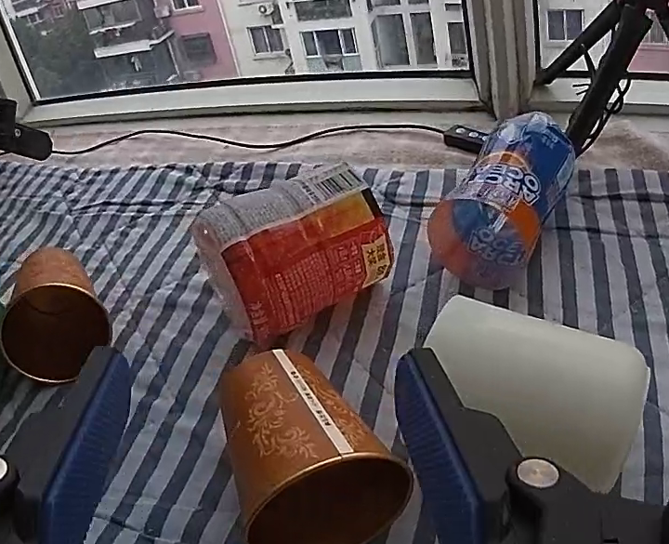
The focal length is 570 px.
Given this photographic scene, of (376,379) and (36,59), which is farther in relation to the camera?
(36,59)

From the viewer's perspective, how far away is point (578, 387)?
20.8cm

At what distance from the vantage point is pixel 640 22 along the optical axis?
351mm

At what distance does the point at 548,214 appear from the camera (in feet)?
1.141

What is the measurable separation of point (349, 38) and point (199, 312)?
1.161 ft

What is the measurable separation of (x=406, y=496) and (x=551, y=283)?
170 mm

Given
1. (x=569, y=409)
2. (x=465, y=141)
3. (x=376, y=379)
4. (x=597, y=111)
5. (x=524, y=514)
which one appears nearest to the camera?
(x=524, y=514)

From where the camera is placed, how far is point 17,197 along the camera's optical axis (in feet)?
1.762

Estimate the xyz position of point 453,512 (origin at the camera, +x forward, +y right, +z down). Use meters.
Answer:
(0.079, 0.018, 0.036)

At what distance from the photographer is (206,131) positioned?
0.616 meters

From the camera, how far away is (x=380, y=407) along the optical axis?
0.295m

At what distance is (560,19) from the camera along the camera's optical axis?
474 millimetres

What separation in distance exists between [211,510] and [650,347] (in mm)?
248

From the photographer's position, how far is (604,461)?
201 millimetres

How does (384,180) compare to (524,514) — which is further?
(384,180)

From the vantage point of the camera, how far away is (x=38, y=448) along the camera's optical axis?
0.076 meters

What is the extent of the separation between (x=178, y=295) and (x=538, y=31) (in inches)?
15.79

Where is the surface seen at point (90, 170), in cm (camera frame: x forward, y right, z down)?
(55.0, -25.2, -10.2)

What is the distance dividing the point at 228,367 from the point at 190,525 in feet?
0.337

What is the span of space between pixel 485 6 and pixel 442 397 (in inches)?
18.02

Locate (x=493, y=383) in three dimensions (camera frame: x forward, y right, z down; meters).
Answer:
(0.220, 0.064, 0.045)

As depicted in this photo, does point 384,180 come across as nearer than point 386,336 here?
No

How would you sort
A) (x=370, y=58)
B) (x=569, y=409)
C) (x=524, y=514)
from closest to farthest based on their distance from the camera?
(x=524, y=514), (x=569, y=409), (x=370, y=58)
